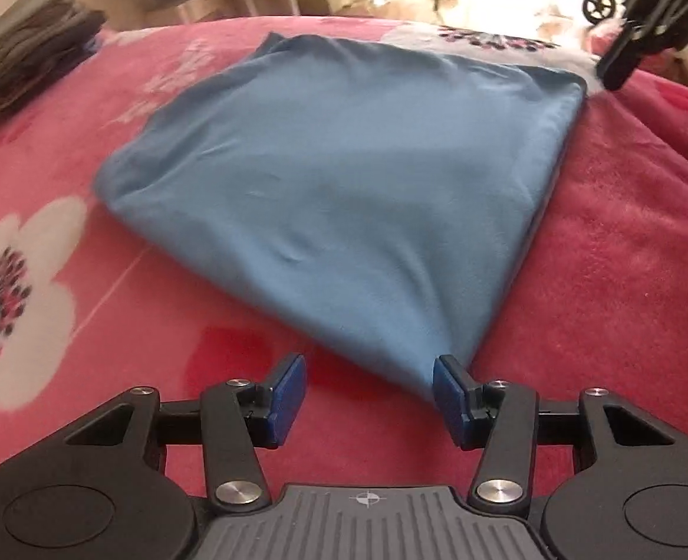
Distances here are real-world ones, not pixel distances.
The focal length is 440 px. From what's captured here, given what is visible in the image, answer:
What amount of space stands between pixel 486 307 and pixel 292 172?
0.14 meters

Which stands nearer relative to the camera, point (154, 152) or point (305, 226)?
point (305, 226)

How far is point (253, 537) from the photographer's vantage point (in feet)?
0.18

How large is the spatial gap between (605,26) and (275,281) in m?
1.60

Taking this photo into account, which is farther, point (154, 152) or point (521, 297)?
point (154, 152)

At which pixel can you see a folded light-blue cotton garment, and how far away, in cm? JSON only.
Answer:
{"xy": [344, 180], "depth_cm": 23.8}

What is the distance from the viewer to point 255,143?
276 millimetres

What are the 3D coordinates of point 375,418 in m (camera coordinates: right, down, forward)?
(0.012, 0.056, 0.172)

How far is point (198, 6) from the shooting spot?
1383 mm

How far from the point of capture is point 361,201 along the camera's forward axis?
0.743ft

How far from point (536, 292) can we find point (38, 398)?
27.7cm

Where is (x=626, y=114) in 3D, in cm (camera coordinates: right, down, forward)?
(20.1, -11.6, 25.1)

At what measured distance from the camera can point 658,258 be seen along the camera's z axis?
0.18m

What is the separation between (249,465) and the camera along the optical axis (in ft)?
0.23

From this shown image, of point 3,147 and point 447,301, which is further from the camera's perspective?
point 3,147

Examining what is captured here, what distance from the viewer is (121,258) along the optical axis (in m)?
0.26

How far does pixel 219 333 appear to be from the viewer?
21.4cm

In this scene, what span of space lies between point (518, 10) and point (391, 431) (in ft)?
6.65
